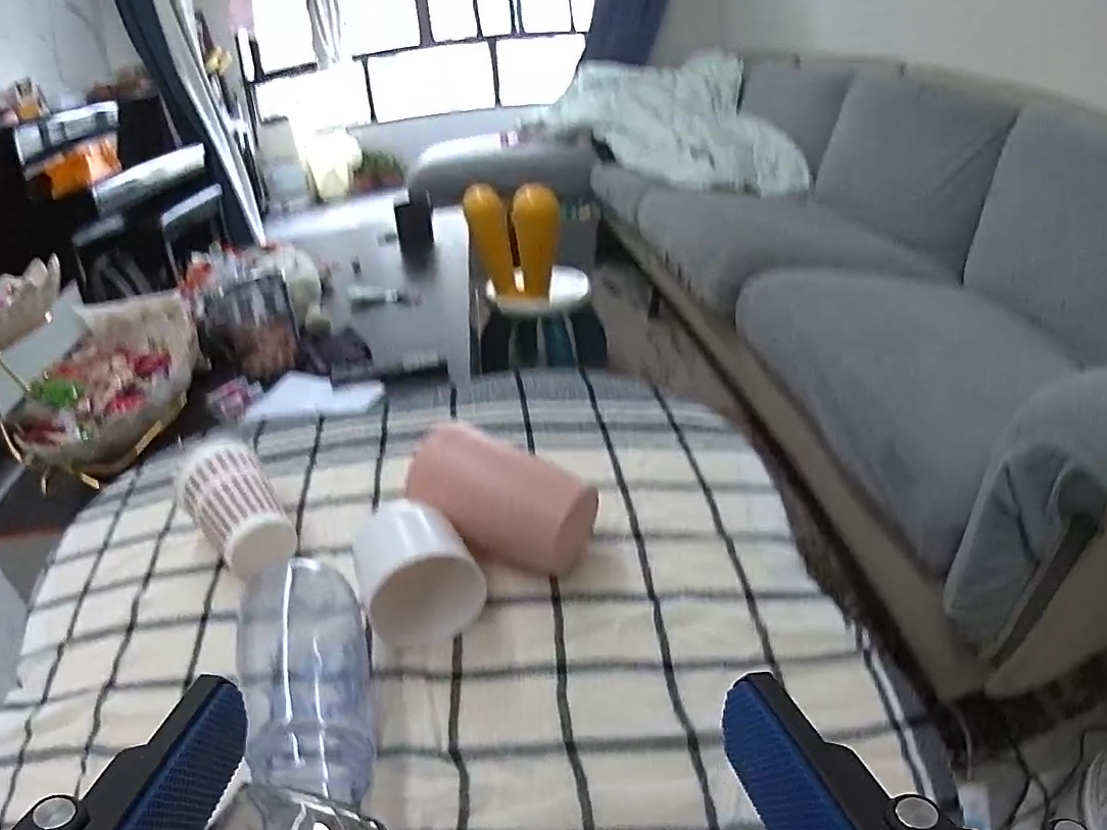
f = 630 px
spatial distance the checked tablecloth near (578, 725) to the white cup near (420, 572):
12 centimeters.
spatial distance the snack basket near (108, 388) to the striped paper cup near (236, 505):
47 centimeters.
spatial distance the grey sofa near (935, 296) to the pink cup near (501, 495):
109 centimeters.
